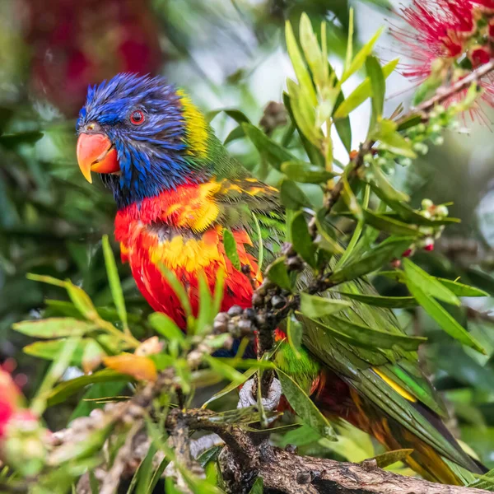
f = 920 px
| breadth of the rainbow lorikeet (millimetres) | 70 |
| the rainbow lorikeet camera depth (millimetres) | 410 |
